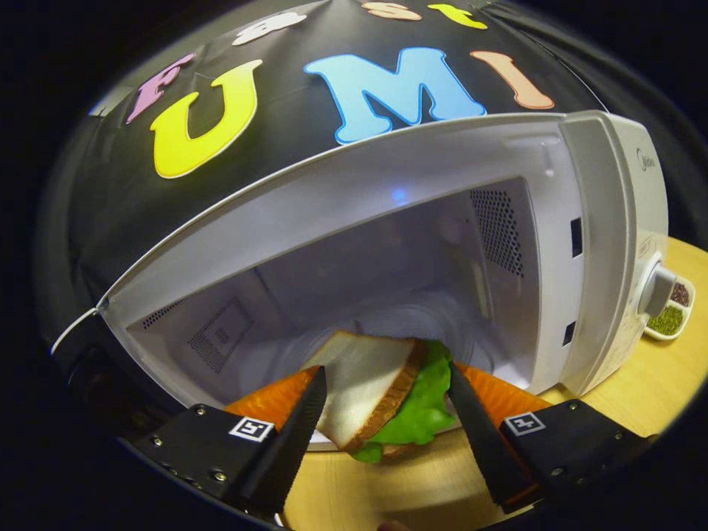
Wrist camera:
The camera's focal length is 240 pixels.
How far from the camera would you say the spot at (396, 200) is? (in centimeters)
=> ~7.9cm
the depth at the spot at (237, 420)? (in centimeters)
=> ~6.6cm
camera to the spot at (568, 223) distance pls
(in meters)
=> ~0.076m
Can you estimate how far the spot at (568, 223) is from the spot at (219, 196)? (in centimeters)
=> ~49.1cm
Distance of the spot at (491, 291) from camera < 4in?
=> No
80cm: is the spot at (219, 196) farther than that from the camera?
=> No
